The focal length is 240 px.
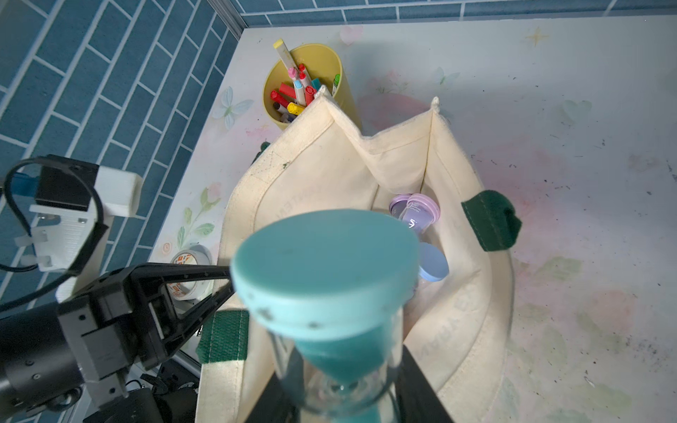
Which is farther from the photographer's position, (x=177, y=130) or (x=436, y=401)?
(x=177, y=130)

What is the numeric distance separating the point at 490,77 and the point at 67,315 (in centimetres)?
56.2

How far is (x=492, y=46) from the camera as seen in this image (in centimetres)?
41.1

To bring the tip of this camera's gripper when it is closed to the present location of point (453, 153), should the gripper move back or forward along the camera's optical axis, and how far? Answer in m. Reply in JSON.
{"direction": "forward", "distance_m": 0.080}

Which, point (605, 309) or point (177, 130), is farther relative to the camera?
point (177, 130)

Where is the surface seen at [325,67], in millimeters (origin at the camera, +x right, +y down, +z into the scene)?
(-19, -198, 337)

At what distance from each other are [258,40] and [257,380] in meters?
0.699

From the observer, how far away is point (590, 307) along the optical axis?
0.961ft

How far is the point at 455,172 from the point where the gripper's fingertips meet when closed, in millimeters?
146

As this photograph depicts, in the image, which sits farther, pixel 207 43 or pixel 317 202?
pixel 207 43

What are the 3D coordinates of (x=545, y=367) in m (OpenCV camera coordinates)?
(0.255, 0.174, 0.293)

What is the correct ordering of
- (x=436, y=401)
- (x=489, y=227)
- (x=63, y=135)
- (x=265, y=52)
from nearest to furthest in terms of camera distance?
(x=436, y=401)
(x=489, y=227)
(x=63, y=135)
(x=265, y=52)

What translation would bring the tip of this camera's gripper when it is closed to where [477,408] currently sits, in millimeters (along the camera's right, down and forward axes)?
(91, 68, 61)

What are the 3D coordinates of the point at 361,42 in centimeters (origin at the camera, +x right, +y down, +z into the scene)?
(4.6, -34.3, 49.9)

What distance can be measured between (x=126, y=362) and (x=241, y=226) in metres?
0.120

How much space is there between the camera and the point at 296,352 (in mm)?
61

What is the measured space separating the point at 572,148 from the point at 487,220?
1.013 ft

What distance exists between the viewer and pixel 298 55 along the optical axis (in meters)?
0.341

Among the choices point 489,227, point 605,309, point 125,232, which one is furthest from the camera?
point 125,232

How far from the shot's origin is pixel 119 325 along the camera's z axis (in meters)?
0.155

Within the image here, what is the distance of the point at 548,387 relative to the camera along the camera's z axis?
0.944 feet

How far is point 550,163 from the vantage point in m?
0.342

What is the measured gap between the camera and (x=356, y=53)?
1.626 feet

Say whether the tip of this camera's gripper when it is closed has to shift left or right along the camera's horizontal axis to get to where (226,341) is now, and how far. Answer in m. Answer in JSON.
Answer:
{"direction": "left", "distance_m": 0.099}

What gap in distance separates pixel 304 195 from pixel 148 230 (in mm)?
508

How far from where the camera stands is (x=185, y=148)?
1.980 ft

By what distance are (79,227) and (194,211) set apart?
1.331ft
